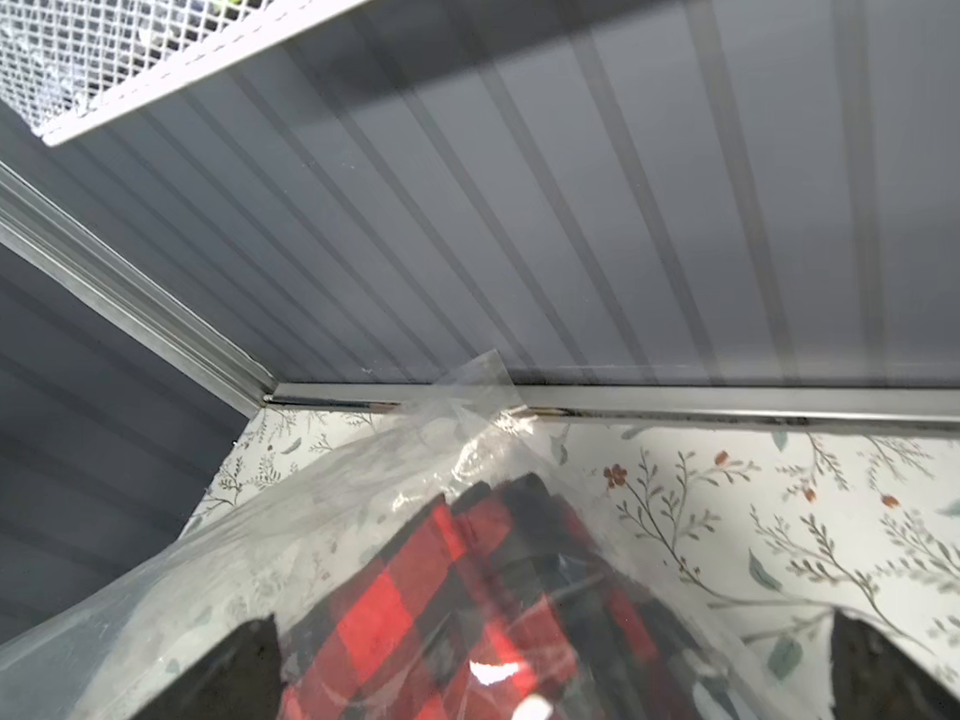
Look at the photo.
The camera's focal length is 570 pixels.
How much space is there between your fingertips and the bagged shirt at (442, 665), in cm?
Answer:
about 21 centimetres
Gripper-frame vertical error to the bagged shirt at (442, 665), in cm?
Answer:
17 centimetres down
